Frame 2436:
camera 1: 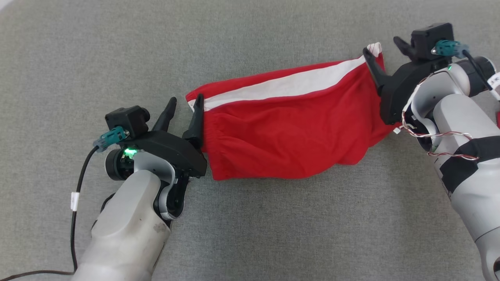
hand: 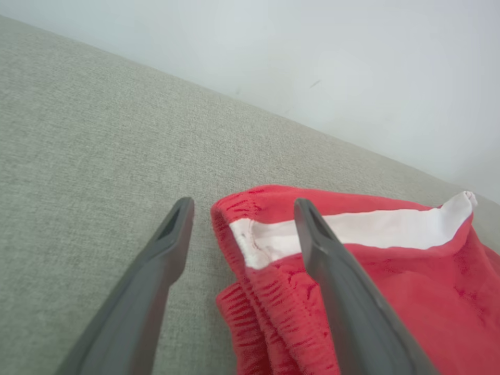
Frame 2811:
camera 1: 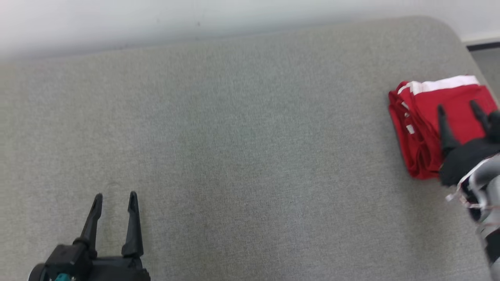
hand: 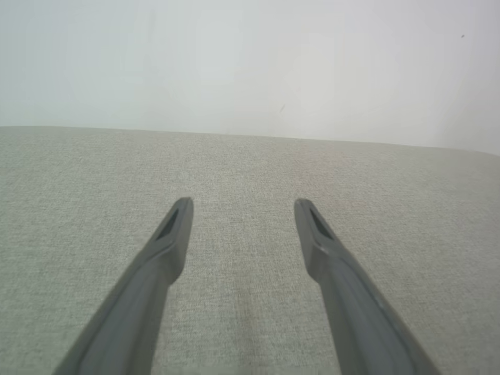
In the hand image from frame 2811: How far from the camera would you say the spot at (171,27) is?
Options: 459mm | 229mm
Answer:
459mm
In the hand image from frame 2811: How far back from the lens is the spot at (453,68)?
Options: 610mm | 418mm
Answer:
610mm
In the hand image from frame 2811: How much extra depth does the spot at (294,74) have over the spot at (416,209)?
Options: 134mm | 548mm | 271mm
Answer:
271mm
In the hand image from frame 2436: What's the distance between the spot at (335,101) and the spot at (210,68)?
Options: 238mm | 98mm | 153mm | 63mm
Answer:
238mm
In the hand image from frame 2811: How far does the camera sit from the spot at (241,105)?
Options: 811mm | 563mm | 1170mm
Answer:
563mm
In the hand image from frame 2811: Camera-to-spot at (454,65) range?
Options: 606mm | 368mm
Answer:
606mm
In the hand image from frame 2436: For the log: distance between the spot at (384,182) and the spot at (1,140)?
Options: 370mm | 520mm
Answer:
370mm
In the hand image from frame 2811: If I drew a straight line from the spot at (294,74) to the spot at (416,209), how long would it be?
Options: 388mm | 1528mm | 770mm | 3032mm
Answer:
388mm
